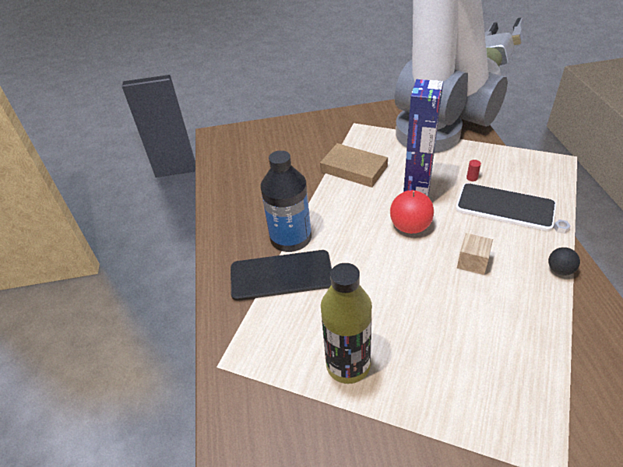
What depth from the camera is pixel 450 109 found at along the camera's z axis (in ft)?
2.851

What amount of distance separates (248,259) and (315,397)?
243mm

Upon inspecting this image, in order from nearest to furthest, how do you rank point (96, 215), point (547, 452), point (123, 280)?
point (547, 452), point (123, 280), point (96, 215)

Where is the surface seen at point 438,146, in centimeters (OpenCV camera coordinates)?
(23.0, -15.8, 91.4)

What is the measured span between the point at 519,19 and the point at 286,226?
0.706 meters

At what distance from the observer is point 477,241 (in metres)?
0.712

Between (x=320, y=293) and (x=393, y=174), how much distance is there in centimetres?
29.0

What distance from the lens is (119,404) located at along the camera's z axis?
4.637 ft

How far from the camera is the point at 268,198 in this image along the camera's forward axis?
709 mm

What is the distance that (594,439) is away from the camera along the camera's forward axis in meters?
0.550

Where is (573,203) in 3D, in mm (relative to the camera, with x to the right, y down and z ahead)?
(422, -48, 809)

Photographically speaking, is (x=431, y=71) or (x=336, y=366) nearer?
(x=336, y=366)

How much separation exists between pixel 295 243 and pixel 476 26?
1.469 feet

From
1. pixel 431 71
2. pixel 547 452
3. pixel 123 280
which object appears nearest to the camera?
pixel 547 452

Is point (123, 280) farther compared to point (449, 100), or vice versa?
point (123, 280)

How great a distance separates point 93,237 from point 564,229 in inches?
65.74

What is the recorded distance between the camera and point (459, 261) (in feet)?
2.354

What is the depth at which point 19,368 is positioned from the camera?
1.519 metres

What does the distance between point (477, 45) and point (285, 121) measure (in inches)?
15.71

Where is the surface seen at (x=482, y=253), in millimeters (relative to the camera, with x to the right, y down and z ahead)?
(237, 28, 697)

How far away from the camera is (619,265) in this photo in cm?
163.6

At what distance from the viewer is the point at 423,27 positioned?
78.0cm
